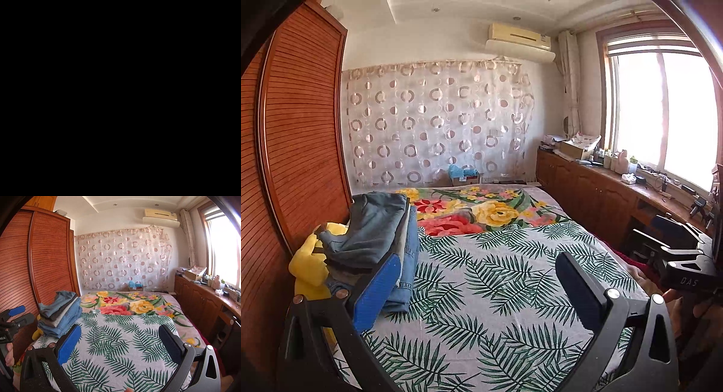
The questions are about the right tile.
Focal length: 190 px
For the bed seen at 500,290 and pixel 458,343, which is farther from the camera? the bed seen at 500,290
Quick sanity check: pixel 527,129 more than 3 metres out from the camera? no
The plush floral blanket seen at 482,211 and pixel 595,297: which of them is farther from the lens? the plush floral blanket seen at 482,211
